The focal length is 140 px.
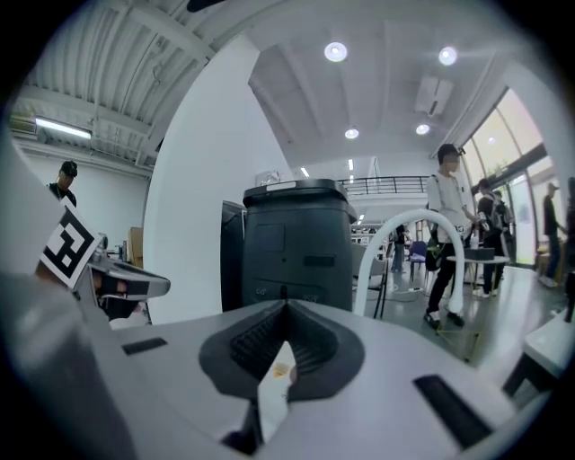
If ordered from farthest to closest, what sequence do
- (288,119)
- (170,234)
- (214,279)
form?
(288,119) → (214,279) → (170,234)

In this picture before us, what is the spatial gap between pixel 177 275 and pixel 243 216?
687mm

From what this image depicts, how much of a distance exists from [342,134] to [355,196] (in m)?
2.60

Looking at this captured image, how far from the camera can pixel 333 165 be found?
543.4 cm

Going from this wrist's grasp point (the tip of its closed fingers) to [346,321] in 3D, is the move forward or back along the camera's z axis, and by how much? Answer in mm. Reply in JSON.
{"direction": "back", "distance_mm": 39}

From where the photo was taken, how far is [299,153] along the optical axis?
5667 mm

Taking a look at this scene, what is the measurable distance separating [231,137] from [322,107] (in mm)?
5138

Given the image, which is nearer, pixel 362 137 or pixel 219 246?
pixel 219 246

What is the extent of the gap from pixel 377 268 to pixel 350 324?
3.689 ft

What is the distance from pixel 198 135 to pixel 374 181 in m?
6.22

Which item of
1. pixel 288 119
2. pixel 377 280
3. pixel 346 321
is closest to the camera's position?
pixel 346 321

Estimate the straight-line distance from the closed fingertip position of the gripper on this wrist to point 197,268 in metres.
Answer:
0.43

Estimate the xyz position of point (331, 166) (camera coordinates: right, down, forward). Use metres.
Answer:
(1.871, -2.872, 5.508)

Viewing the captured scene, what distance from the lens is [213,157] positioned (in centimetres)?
45.2

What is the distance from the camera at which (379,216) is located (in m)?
5.35

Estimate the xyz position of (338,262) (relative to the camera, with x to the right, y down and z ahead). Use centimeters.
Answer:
(19.5, 12.3, 50.9)

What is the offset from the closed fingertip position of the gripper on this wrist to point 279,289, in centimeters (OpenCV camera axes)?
(-3.1, 19.7, 45.1)

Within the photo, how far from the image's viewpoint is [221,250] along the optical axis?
82.4 centimetres

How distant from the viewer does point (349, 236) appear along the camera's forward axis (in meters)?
0.55

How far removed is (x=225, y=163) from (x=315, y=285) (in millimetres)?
629

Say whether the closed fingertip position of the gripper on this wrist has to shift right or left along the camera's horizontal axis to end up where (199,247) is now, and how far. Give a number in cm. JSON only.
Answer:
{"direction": "left", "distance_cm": 29.9}

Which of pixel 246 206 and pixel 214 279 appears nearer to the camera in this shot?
pixel 214 279

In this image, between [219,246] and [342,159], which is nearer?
[219,246]

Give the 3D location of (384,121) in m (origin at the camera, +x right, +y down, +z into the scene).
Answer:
(3.493, -3.994, 3.487)

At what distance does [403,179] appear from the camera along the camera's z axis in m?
4.25

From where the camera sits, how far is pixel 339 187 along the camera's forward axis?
1.666 feet

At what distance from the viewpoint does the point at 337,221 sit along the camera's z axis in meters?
0.53
